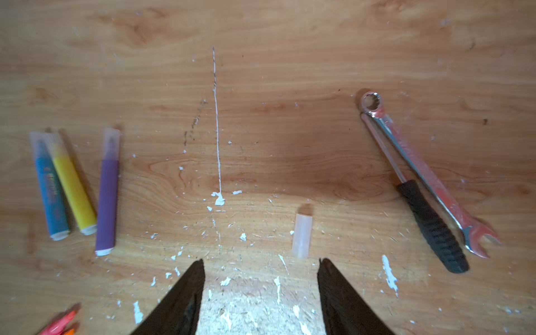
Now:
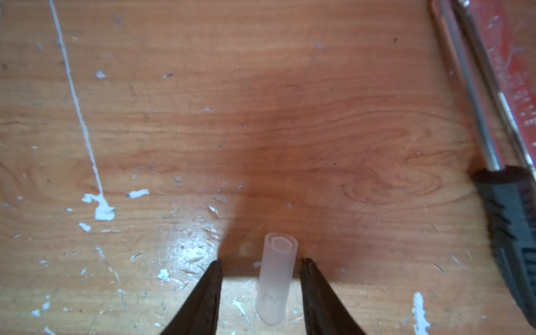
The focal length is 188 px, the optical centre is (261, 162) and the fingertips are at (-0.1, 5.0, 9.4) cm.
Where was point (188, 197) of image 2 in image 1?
[259, 194]
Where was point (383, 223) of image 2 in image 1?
[357, 211]
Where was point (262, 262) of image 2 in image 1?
[294, 229]
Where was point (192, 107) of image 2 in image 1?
[265, 155]
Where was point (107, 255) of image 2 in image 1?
[217, 224]
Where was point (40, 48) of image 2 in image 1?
[208, 132]
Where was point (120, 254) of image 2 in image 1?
[223, 223]
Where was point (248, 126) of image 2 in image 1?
[288, 162]
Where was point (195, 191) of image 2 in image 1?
[263, 192]
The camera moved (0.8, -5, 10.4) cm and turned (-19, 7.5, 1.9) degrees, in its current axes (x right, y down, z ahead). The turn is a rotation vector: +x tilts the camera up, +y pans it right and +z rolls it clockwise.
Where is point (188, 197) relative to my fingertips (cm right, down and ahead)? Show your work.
In image 1: (259, 194)
Lens distortion: small
Corrected for the turn = (259, 194) rotated by (19, -7.5, -1.9) degrees = (234, 131)
Shift in y = 131 - 197 = -66 px
Pixels from centre = 131 - 162 = -31 px
Depth = (focal length * move down - pixels from centre * move ahead) / shift = (188 * (-5) - (-31) * 10.4) / (-66) = (-940 - (-322.4)) / (-66) = -617.6 / (-66) = 9.4 cm
Right of the camera = (x - centre x) * depth / focal length = (188 - 261) * 9.4 / 188 = -3.7 cm
Down from the camera = (y - centre y) * depth / focal length = (197 - 162) * 9.4 / 188 = 1.8 cm
From the fingertips = (right, down, depth) - fingertips = (-3.7, 1.8, 9.4) - (-0.1, 5.0, 9.4) = (-3.6, -3.2, 0.0) cm
Between the fingers? no
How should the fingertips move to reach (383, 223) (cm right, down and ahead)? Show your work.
In image 1: (357, 211)
Lens distortion: small
Corrected for the turn = (357, 211) rotated by (19, -7.5, -1.9) degrees = (326, 144)
Shift in y = 144 - 223 = -79 px
Pixels from centre = 144 - 162 = -18 px
Depth = (focal length * move down - pixels from centre * move ahead) / shift = (188 * (-5) - (-18) * 10.4) / (-79) = (-940 - (-187.2)) / (-79) = -752.8 / (-79) = 9.5 cm
Right of the camera ~ 6.2 cm
Down from the camera ~ 2.9 cm
From the fingertips = (right, down, depth) - fingertips = (6.2, 2.9, 9.5) - (-0.1, 5.0, 9.4) = (6.3, -2.1, 0.1) cm
Between the fingers? no
